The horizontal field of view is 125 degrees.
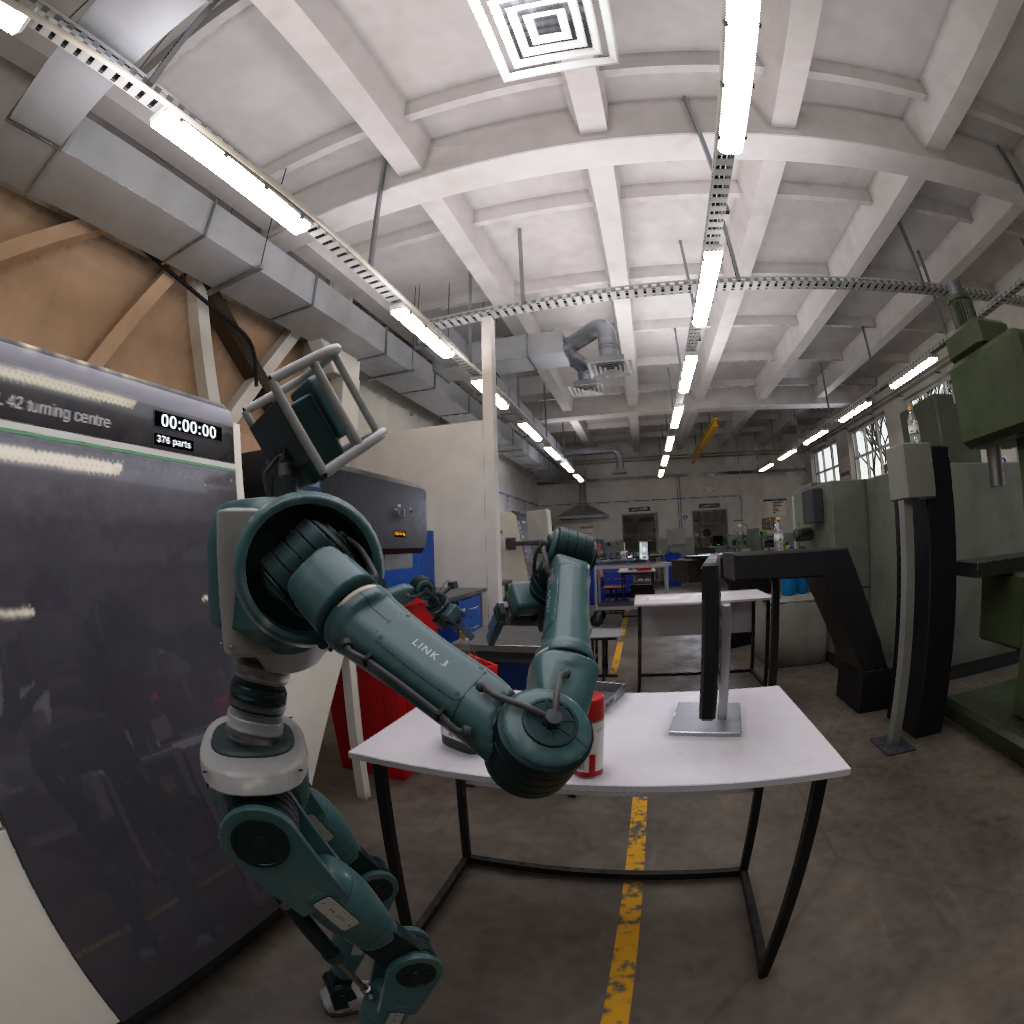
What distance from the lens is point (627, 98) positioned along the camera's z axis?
245.2 cm

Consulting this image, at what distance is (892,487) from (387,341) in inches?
184.15

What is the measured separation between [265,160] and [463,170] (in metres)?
1.764

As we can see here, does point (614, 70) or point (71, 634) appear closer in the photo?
point (71, 634)

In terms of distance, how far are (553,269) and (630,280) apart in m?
0.934

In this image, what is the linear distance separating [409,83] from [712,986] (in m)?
4.762

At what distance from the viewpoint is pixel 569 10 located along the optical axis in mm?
961

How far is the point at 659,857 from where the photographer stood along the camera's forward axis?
54.39 inches

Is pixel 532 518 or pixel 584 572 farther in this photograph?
pixel 532 518

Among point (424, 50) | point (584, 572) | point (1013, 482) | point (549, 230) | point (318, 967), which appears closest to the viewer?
point (584, 572)

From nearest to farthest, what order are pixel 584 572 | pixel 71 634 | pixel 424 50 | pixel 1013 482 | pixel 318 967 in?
pixel 584 572 → pixel 71 634 → pixel 318 967 → pixel 424 50 → pixel 1013 482

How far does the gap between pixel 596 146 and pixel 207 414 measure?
3.098 meters

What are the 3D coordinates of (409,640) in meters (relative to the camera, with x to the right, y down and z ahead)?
(-0.095, 0.120, 0.418)

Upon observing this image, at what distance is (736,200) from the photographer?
3453 mm

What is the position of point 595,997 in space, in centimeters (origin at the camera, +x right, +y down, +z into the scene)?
(22.0, 128.0, 74.1)

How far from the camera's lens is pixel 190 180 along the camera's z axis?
98.02 inches

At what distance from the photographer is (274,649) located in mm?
579

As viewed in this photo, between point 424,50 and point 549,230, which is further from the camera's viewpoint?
point 549,230

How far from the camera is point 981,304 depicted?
152.51 inches

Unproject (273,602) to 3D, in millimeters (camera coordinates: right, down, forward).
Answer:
(-290, 110, 512)

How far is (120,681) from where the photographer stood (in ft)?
2.549

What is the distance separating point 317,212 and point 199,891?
14.317ft

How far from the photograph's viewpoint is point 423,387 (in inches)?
228.04
